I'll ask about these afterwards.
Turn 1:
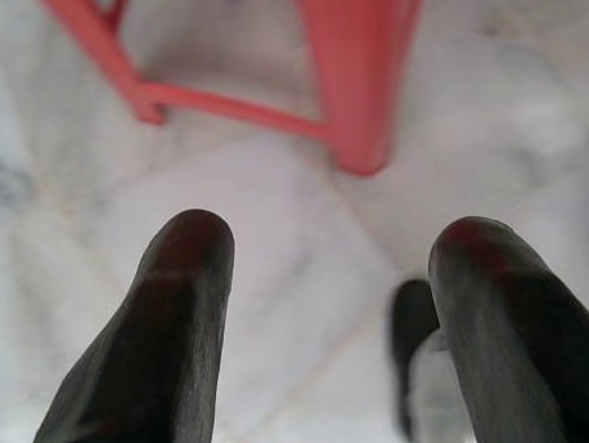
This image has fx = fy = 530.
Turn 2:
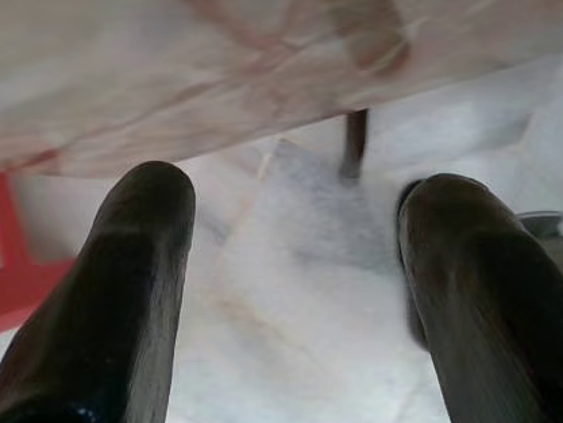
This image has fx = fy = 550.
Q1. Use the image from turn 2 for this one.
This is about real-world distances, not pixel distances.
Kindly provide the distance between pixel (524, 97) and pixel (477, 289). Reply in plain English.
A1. Somewhere around 62.9 centimeters.

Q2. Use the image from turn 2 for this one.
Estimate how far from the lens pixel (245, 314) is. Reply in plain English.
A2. 67.5 centimeters, roughly.

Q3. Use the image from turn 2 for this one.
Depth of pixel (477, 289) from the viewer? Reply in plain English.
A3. I'd say 7.3 centimeters.

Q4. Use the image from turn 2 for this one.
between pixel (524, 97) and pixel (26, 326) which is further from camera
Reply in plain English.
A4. Pixel (524, 97), I'd say.

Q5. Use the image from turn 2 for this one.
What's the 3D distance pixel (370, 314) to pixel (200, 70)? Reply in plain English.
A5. Roughly 51.5 centimeters.

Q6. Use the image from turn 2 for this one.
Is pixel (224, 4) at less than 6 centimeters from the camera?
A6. Nope.

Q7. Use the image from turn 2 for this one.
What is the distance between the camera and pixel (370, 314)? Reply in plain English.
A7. That's 66.2 centimeters.

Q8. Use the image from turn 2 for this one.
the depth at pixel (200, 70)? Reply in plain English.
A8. The camera is 19.6 centimeters from pixel (200, 70).

